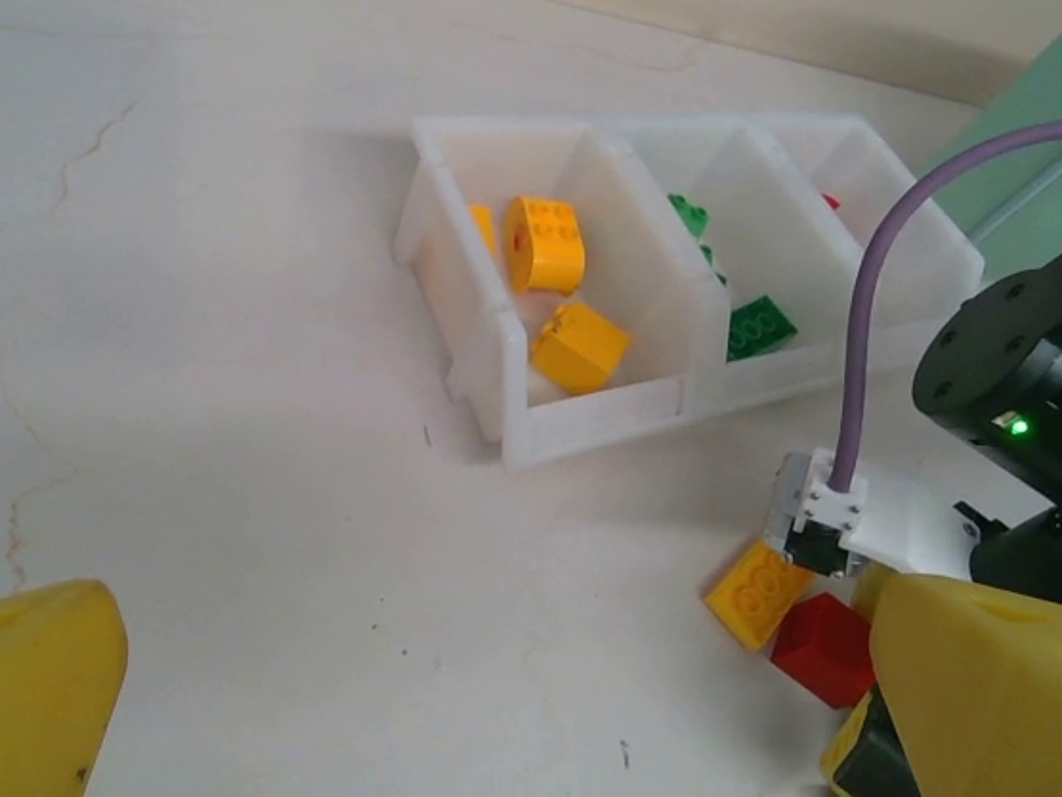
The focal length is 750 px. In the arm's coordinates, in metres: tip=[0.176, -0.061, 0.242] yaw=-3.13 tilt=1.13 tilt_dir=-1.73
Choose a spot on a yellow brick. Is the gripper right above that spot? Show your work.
Yellow brick: pixel (579, 348)
Spot straight below the gripper: below the picture
Error right in the picture ≈ 0.115 m
Error up in the picture ≈ 0.205 m
Picture right, in the arm's axes = (cos(yaw), sin(yaw)) = (cos(-3.13), sin(-3.13)) = (-1.000, -0.012)
Picture up, in the arm's axes = (-sin(yaw), cos(yaw)) = (0.012, -1.000)
Move = error right * picture right + error up * picture up = 0.115 * (-1.000, -0.012) + 0.205 * (0.012, -1.000) = (-0.113, -0.206) m
Goal = tip + move = (0.176, -0.061) + (-0.113, -0.206) = (0.063, -0.267) m
Distance to move = sqrt((-0.113)^2 + (-0.206)^2) = 0.235 m
Lined up (within 0.02 m)? 0.235 >= 0.02, so no
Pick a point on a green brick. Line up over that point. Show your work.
Green brick: pixel (761, 329)
Spot straight below the gripper: below the picture
Error right in the picture ≈ 0.243 m
Error up in the picture ≈ 0.252 m
Picture right, in the arm's axes = (cos(yaw), sin(yaw)) = (cos(-3.13), sin(-3.13)) = (-1.000, -0.012)
Picture up, in the arm's axes = (-sin(yaw), cos(yaw)) = (0.012, -1.000)
Move = error right * picture right + error up * picture up = 0.243 * (-1.000, -0.012) + 0.252 * (0.012, -1.000) = (-0.240, -0.255) m
Goal = tip + move = (0.176, -0.061) + (-0.240, -0.255) = (-0.064, -0.316) m
Distance to move = sqrt((-0.240)^2 + (-0.255)^2) = 0.350 m
Lined up before moving (within 0.02 m)? 0.350 >= 0.02, so no
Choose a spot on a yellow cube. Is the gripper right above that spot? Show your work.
Yellow cube: pixel (545, 251)
Spot straight below the gripper: below the picture
Error right in the picture ≈ 0.097 m
Error up in the picture ≈ 0.261 m
Picture right, in the arm's axes = (cos(yaw), sin(yaw)) = (cos(-3.13), sin(-3.13)) = (-1.000, -0.012)
Picture up, in the arm's axes = (-sin(yaw), cos(yaw)) = (0.012, -1.000)
Move = error right * picture right + error up * picture up = 0.097 * (-1.000, -0.012) + 0.261 * (0.012, -1.000) = (-0.094, -0.262) m
Goal = tip + move = (0.176, -0.061) + (-0.094, -0.262) = (0.082, -0.323) m
Distance to move = sqrt((-0.094)^2 + (-0.262)^2) = 0.278 m
Lined up (within 0.02 m)? 0.278 >= 0.02, so no
